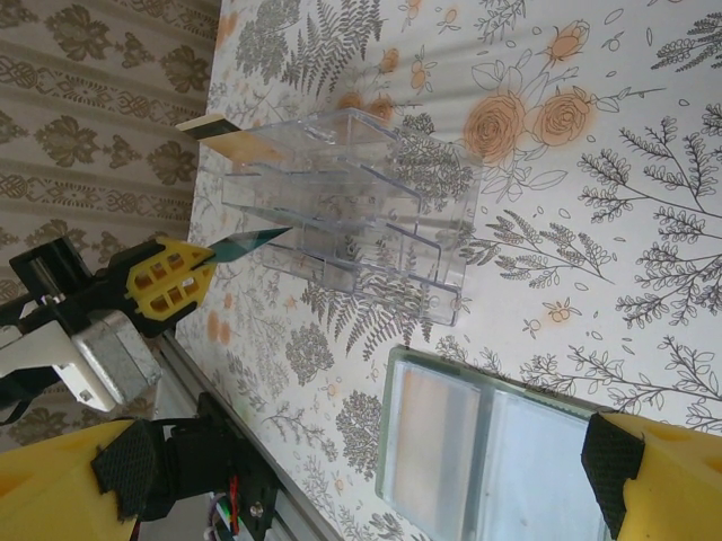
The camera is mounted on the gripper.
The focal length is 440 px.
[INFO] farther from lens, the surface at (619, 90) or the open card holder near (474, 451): the open card holder near (474, 451)
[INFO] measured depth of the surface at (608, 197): 0.20 m
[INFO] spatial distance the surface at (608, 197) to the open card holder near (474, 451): 0.15 m
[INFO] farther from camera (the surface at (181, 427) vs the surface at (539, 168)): the surface at (181, 427)
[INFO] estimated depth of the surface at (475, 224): 0.26 m
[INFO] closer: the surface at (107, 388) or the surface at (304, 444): the surface at (107, 388)
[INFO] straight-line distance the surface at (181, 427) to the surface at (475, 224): 0.38 m
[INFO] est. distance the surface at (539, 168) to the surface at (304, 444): 0.29 m
